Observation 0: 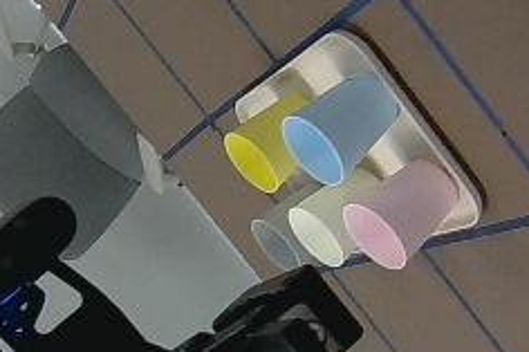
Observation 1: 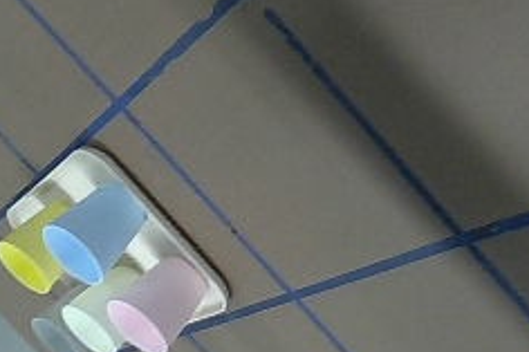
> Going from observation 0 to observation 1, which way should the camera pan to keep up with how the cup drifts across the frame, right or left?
left
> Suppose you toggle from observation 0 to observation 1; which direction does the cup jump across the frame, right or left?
left
